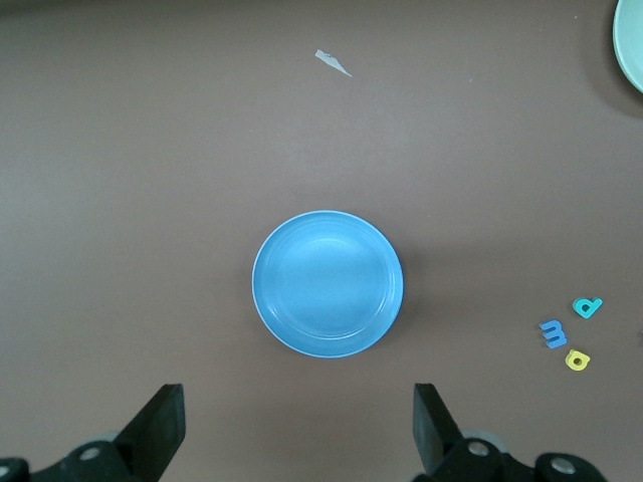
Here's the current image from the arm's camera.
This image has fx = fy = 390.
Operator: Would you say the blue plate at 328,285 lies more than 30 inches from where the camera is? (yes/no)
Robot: No
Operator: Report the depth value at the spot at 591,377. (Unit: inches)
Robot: 20.4 inches
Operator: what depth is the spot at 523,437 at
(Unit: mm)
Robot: 537 millimetres
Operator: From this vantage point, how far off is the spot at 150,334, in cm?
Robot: 56.4 centimetres
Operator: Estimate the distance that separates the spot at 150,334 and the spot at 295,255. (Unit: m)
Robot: 0.248 metres
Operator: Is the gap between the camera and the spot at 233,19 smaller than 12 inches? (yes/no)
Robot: No
